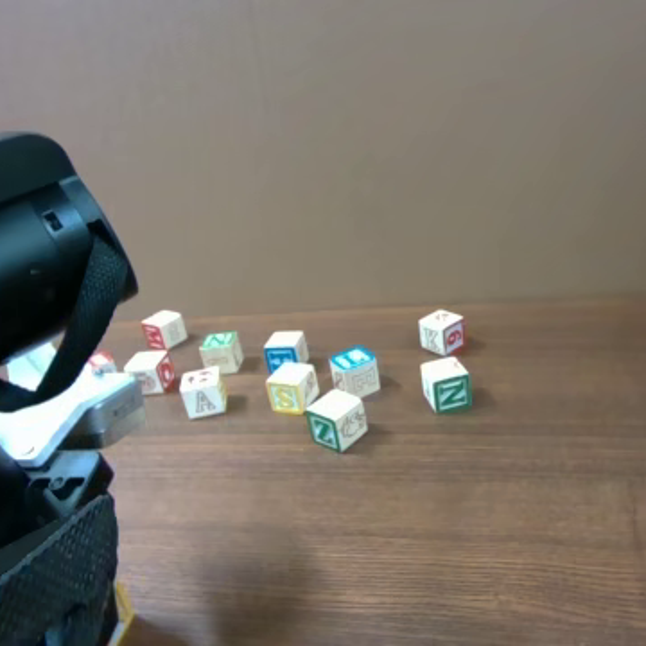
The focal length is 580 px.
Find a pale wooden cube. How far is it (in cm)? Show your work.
Position in the image: (293, 388)
Edge pixels: (268, 388), (318, 388)
Size in pixels = 318 - 268 = 50 px
Actual size ≈ 4.1 cm
Depth = focal length · actual size / size in pixels = 580 · 4.1 / 50 = 47.6 cm
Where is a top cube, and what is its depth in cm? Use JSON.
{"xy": [442, 325], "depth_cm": 52.2}
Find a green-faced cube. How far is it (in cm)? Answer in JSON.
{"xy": [221, 352], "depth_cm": 54.0}
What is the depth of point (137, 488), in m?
0.41
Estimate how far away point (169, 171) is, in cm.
62.0
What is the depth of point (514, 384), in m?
0.47
